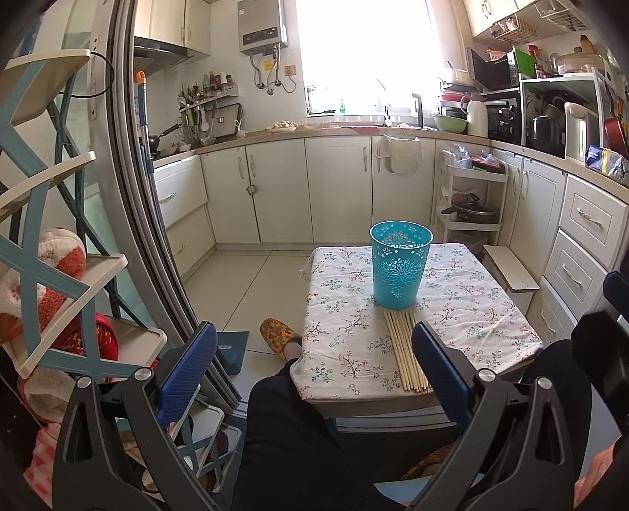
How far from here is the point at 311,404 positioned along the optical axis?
0.339m

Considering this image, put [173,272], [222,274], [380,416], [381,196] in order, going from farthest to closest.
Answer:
[222,274] > [381,196] > [380,416] > [173,272]

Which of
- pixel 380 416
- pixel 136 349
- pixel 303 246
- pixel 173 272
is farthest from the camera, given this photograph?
pixel 303 246

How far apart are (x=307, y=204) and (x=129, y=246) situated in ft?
3.806

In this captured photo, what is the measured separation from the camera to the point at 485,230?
3.382 ft

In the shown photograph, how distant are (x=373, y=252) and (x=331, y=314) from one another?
0.155m

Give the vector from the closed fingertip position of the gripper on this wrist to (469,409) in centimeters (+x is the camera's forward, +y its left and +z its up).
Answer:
(-7.5, -5.2, -1.7)

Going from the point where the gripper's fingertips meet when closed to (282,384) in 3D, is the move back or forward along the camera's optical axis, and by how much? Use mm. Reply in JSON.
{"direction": "forward", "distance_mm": 257}

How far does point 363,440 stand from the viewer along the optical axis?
57.1cm

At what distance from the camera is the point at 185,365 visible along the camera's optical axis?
0.252 ft

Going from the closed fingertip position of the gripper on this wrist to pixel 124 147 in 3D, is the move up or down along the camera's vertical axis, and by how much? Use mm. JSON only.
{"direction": "up", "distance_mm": 225}

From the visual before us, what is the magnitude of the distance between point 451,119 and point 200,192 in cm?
161.3

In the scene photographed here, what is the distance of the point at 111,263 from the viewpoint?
26.3 centimetres

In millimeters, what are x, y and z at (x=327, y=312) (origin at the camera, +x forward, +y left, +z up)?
(501, -30, -120)

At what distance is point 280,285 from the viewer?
1.320 meters

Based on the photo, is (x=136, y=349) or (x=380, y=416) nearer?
(x=136, y=349)

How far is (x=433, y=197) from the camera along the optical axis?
4.122ft

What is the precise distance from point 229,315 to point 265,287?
0.267 m

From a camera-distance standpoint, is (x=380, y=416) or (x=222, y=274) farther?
(x=222, y=274)

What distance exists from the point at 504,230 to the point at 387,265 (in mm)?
1048

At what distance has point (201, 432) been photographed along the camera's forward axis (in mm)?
487

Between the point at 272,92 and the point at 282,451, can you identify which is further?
the point at 272,92

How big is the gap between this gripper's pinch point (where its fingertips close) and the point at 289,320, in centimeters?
99.1

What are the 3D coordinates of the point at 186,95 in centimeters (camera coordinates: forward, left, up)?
(148.9, 105.9, 134.0)

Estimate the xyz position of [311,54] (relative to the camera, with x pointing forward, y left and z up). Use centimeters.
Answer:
(139.1, 0.8, 155.3)

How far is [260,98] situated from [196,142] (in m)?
0.624

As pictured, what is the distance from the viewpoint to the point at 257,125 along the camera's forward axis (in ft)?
5.604
